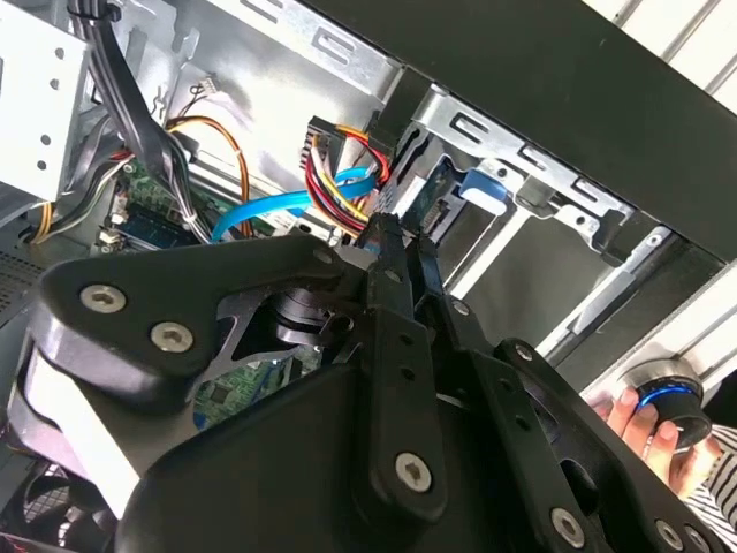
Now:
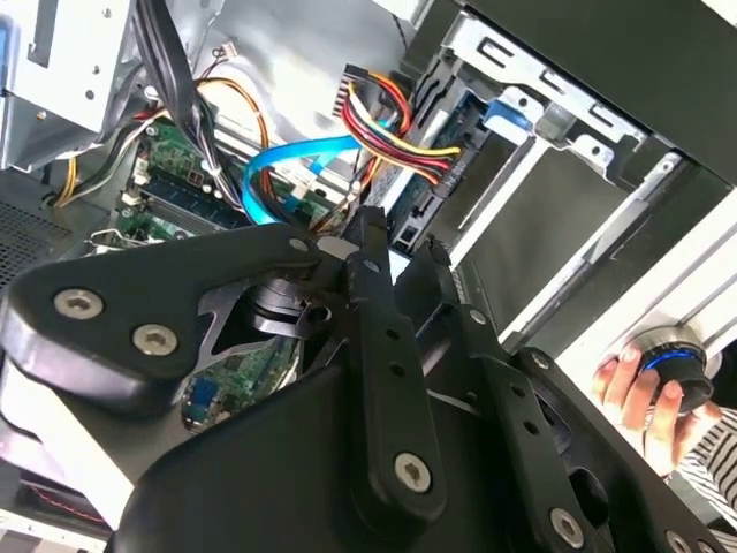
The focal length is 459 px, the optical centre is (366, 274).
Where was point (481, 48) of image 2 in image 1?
[455, 124]
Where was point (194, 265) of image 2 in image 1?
on the gripper
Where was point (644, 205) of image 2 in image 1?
[631, 278]
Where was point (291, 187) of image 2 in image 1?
[272, 229]
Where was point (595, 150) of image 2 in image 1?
[580, 219]
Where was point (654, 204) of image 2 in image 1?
[642, 278]
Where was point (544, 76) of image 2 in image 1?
[522, 152]
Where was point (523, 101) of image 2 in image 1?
[502, 172]
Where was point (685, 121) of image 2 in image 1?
[674, 198]
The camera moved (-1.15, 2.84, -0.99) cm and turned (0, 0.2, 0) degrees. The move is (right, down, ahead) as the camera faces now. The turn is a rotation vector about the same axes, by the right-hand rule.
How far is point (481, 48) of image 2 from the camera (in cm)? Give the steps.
Match in image 1: (455, 124)
Lens distortion: small
Corrected for the turn = (455, 124) rotated by (0, -0.2, 0) degrees = (453, 124)
Disparity in y = 124 - 48 = 76 px
Pixels from centre = 124 - 274 = -150 px
Depth = (focal length * move down - pixels from centre * move ahead) / disparity = (459 * 2.84 - (-150) * (-0.99)) / 76 = (1303.56 - 148.5) / 76 = 1155.06 / 76 = 15.2 cm
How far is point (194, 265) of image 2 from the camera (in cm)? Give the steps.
Match in image 1: it moves with the camera, so can't triangulate
Depth by eye: about 8.7 cm
